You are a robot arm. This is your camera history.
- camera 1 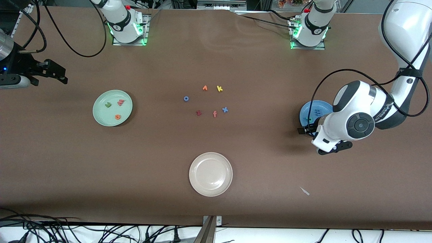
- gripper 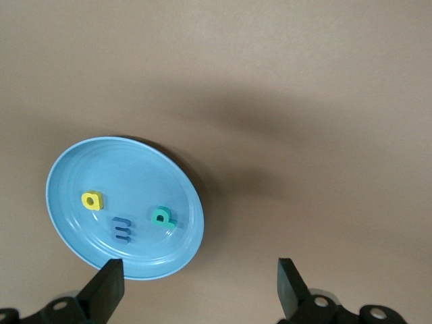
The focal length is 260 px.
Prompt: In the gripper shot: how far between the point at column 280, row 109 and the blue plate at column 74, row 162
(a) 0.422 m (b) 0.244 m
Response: (b)

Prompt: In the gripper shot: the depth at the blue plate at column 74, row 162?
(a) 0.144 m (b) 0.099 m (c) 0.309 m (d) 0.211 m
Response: (c)

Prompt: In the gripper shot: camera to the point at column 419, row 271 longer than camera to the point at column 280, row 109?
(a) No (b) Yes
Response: (b)

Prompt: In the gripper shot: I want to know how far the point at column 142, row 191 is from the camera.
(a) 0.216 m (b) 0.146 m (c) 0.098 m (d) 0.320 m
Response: (d)

